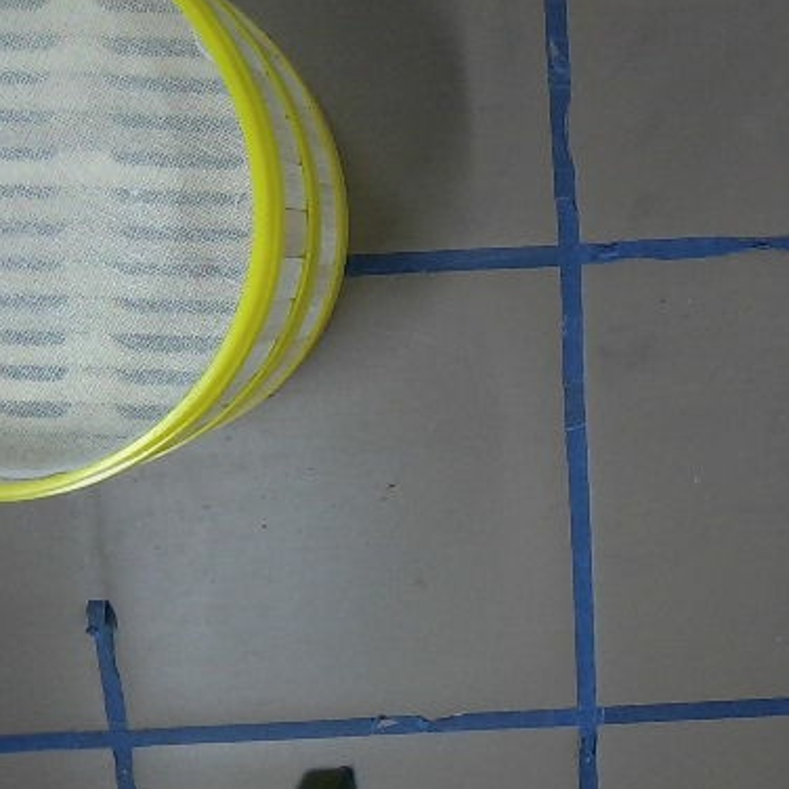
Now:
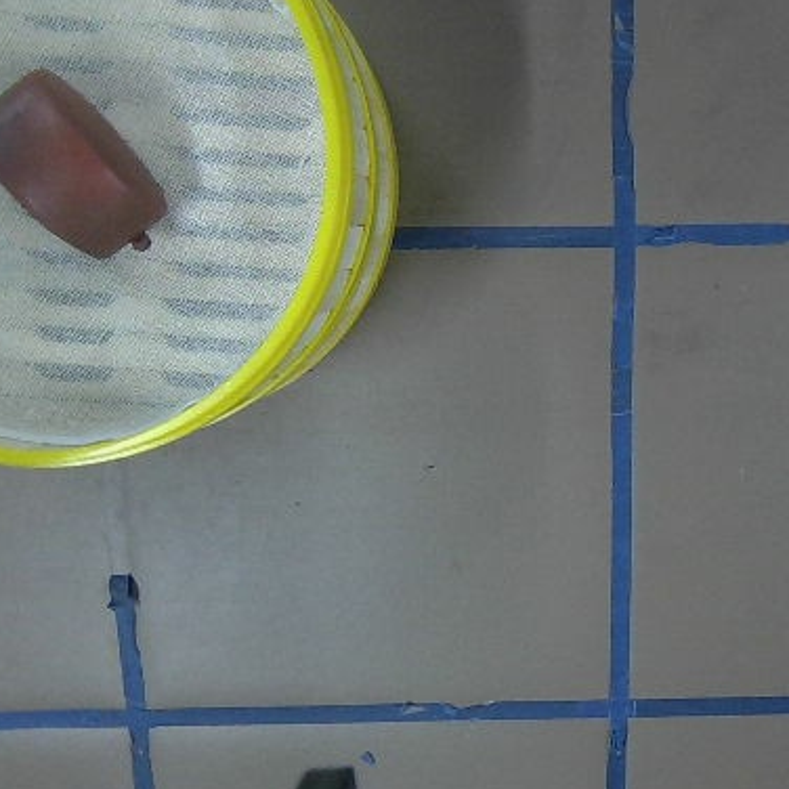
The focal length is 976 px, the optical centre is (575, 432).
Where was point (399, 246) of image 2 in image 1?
[352, 273]
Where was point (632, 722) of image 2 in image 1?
[601, 729]
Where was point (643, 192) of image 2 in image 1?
[585, 210]
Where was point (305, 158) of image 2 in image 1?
[240, 194]
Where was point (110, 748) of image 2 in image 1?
[94, 768]
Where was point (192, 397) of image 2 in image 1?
[142, 427]
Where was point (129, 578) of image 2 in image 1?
[105, 603]
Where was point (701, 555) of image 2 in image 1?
[661, 563]
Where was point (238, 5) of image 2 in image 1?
[169, 51]
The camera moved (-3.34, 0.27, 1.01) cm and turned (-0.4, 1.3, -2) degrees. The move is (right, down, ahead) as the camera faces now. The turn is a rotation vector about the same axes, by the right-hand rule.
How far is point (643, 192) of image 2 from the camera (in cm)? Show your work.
Match in image 1: (585, 210)
Lens distortion: small
Corrected for the turn = (585, 210) rotated by (0.4, -1.3, 2) degrees = (571, 203)
Disparity in x = 571 − 643 = -72 px
Pixels from centre = 571 − 575 = -4 px
Depth = (focal length × move right − pixels from centre × move ahead) ÷ disparity = (976 × (-3.34) − (-4) × 1.01) ÷ (-72) = (-3259.84 − (-4.04)) ÷ (-72) = -3255.8 ÷ (-72) = 45.2 cm
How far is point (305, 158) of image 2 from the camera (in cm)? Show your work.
Match in image 1: (240, 194)
Lens distortion: small
Corrected for the turn = (240, 194) rotated by (0.4, -1.3, 2) degrees = (223, 173)
Disparity in x = 223 − 305 = -82 px
Pixels from centre = 223 − 575 = -352 px
Depth = (focal length × move right − pixels from centre × move ahead) ÷ disparity = (976 × (-3.34) − (-352) × 1.01) ÷ (-82) = (-3259.84 − (-355.52)) ÷ (-82) = -2904.32 ÷ (-82) = 35.4 cm
